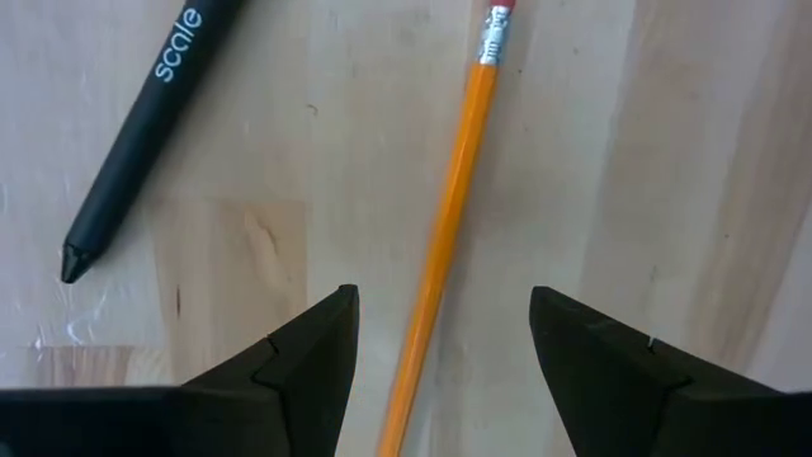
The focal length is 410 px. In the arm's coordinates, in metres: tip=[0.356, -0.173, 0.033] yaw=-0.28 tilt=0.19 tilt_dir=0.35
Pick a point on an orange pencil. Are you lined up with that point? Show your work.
Orange pencil: pixel (495, 31)
Spot straight below the gripper: (435, 285)
Error right in the picture ≈ 0.013 m
Error up in the picture ≈ 0.069 m
Picture right, in the arm's axes = (cos(yaw), sin(yaw)) = (cos(-0.28), sin(-0.28)) = (0.961, -0.276)
Picture up, in the arm's axes = (-sin(yaw), cos(yaw)) = (0.276, 0.961)
Move = error right × picture right + error up × picture up = 0.013 × (0.961, -0.276) + 0.069 × (0.276, 0.961) = (0.032, 0.063) m
New position = tip + move = (0.356, -0.173) + (0.032, 0.063) = (0.388, -0.110) m
Length of the move = √(0.032² + 0.063²) = 0.071 m
Lined up (within 0.02 m)? 0.071 ≥ 0.02, so no
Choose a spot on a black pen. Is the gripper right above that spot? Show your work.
Black pen: pixel (168, 71)
Spot straight below the gripper: (435, 285)
Error right in the picture ≈ -0.065 m
Error up in the picture ≈ 0.058 m
Picture right, in the arm's axes = (cos(yaw), sin(yaw)) = (cos(-0.28), sin(-0.28)) = (0.961, -0.276)
Picture up, in the arm's axes = (-sin(yaw), cos(yaw)) = (0.276, 0.961)
Move = error right × picture right + error up × picture up = -0.065 × (0.961, -0.276) + 0.058 × (0.276, 0.961) = (-0.046, 0.074) m
New position = tip + move = (0.356, -0.173) + (-0.046, 0.074) = (0.310, -0.099) m
Length of the move = √((-0.046)² + 0.074²) = 0.087 m
Lined up (within 0.02 m)? 0.087 ≥ 0.02, so no
